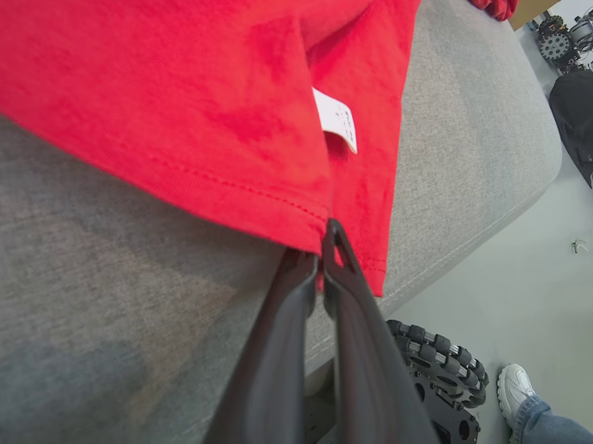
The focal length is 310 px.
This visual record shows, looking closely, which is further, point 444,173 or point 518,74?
point 518,74

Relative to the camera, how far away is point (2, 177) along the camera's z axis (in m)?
0.074

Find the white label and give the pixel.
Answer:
(336,119)

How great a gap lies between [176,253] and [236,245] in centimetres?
2.0

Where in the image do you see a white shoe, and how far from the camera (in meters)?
[516, 385], 0.730 meters

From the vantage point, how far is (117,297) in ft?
0.273

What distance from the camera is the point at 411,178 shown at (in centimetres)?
16.6

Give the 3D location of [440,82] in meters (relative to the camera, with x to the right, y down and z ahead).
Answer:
(0.105, -0.103, 0.210)

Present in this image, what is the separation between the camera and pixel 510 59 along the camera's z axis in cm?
32.4

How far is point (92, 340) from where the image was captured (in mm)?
79

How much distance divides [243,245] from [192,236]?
1.7 centimetres

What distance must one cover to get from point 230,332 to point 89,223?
5.2cm

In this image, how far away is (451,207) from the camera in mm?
184

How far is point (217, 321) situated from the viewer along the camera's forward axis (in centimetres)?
9.7

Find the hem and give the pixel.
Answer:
[236, 190]

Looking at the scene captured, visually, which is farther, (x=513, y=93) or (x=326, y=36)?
(x=513, y=93)

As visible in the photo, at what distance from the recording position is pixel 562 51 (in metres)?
1.800

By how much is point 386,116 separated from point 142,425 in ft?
0.538

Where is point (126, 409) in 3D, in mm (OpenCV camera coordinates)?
(-45, 50, 80)
